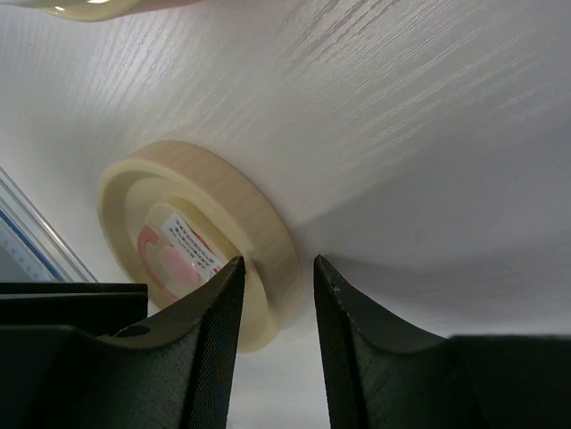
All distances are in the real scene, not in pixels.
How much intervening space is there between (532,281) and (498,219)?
24 millimetres

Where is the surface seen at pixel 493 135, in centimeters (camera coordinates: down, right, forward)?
(-2.2, 5.5, 9.1)

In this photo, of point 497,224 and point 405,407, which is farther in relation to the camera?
point 497,224

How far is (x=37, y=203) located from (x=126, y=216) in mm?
137

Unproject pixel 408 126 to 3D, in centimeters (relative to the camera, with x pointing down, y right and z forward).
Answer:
(-2.6, 3.6, 10.1)

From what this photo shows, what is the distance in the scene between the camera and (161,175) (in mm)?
144

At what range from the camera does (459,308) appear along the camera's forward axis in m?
0.125

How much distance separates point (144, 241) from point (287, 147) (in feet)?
0.337

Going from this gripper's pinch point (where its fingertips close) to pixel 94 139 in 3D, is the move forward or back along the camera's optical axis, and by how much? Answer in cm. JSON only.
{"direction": "forward", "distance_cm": 3.7}

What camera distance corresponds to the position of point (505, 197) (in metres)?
0.098

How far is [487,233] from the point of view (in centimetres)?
10.6

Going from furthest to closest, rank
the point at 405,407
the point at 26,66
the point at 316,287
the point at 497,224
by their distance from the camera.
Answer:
the point at 26,66
the point at 316,287
the point at 497,224
the point at 405,407

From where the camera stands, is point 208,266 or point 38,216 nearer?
point 208,266

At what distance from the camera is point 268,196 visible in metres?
0.143

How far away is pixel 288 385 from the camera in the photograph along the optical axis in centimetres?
21.7

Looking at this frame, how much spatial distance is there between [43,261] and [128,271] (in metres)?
0.186

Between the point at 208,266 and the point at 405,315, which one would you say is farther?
the point at 208,266

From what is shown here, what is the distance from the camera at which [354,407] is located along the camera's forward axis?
6.9cm

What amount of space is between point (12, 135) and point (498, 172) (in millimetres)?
280

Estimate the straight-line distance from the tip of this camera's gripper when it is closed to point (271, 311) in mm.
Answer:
21

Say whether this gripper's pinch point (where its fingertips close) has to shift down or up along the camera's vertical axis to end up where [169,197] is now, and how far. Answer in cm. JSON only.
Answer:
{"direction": "up", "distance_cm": 2.9}

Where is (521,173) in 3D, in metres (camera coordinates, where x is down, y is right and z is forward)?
(-0.012, 0.063, 0.093)

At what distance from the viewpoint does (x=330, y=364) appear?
0.339 feet

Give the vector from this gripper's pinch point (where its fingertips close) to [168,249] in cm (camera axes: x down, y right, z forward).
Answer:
(-0.4, -5.5, 2.4)

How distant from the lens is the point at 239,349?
0.607ft

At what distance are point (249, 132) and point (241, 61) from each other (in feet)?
0.082

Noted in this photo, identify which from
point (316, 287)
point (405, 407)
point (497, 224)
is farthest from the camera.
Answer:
point (316, 287)
